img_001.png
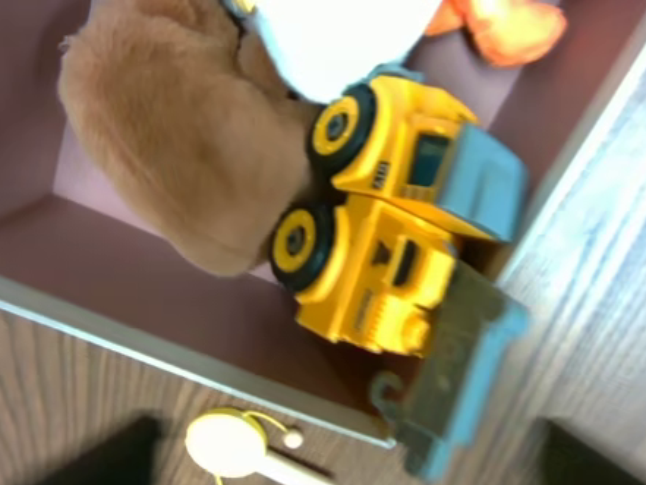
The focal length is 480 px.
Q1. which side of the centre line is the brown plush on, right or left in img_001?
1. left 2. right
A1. 1.

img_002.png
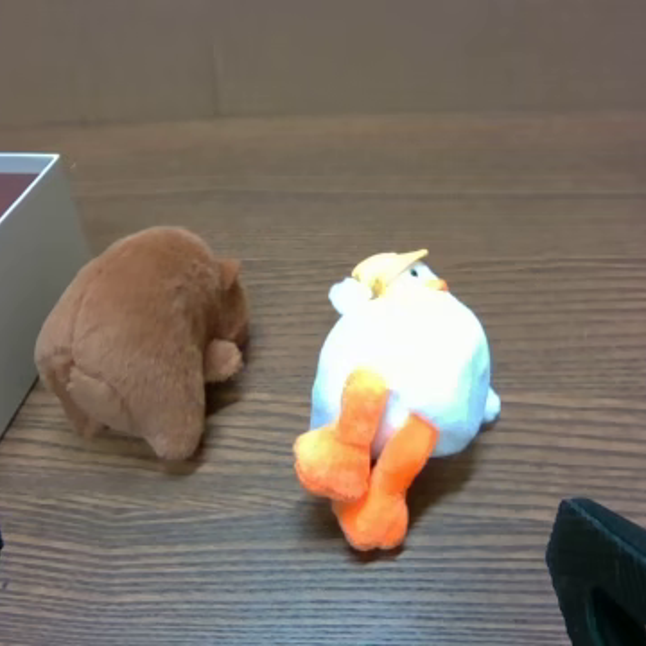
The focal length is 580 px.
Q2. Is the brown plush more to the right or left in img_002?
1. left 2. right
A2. 1.

